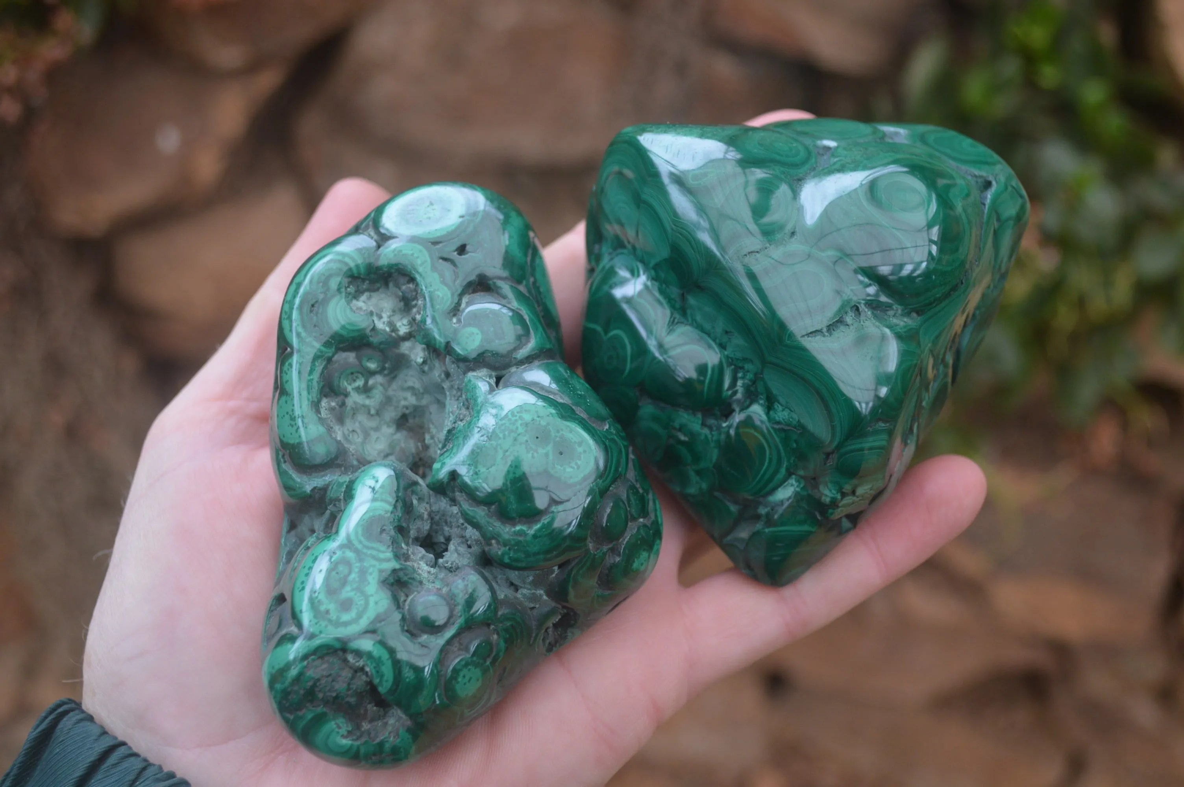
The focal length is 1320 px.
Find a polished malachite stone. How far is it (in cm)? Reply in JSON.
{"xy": [433, 482], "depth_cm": 27.5}
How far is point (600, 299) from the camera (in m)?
0.306
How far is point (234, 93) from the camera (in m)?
0.395
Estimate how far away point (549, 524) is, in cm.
26.8
